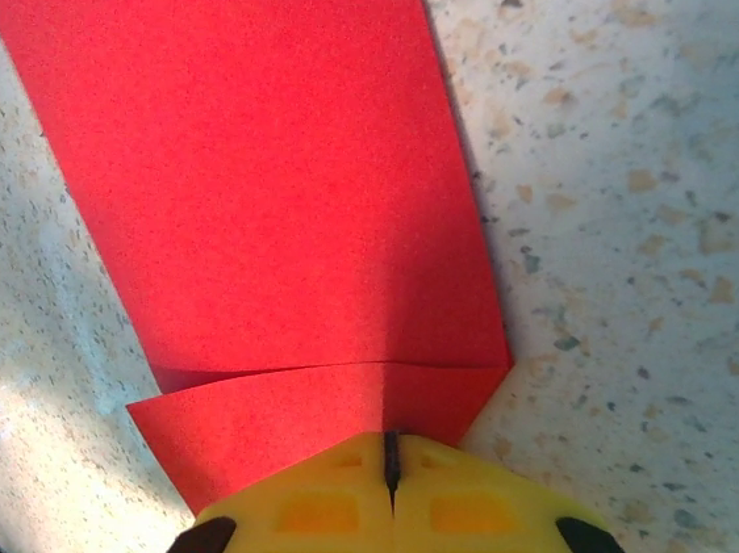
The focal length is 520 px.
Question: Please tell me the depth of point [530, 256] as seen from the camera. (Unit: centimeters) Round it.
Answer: Estimated at 7 centimeters.

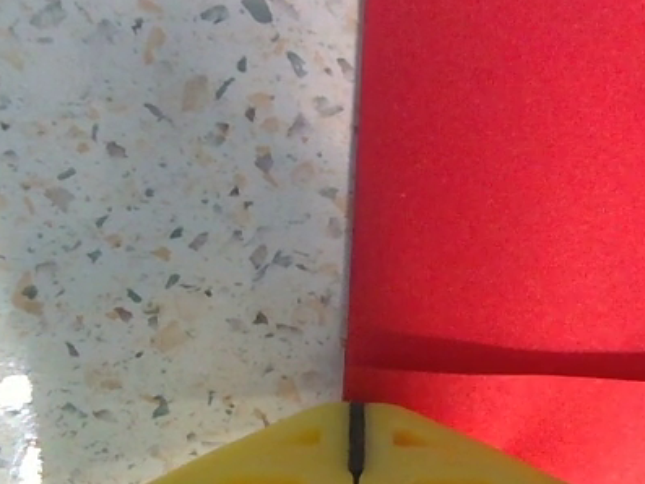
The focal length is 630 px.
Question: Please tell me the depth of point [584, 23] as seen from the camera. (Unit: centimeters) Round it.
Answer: Estimated at 10 centimeters.

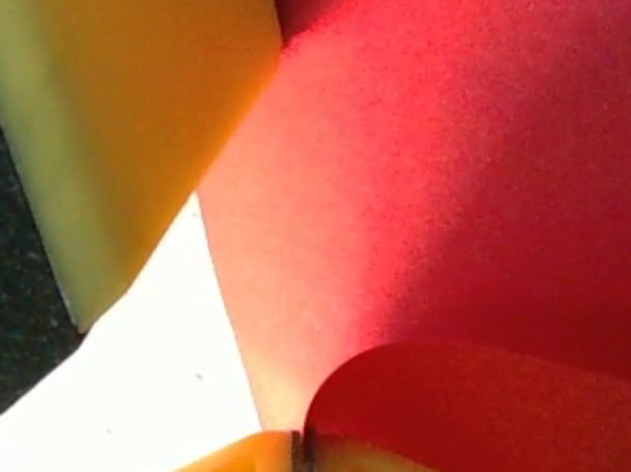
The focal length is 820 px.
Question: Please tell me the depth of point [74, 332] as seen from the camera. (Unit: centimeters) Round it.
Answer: Estimated at 6 centimeters.

